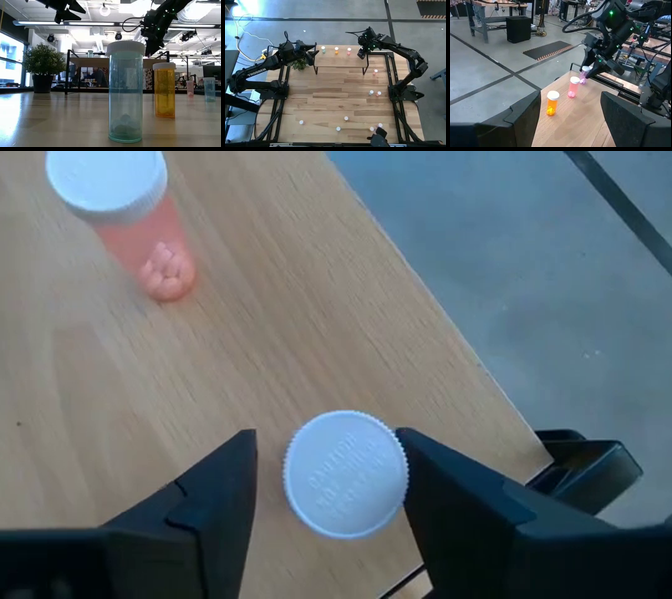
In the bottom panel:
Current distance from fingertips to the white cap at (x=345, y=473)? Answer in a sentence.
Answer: The straight-line distance between the gripper tips and the white cap at (x=345, y=473) is 24 millimeters.
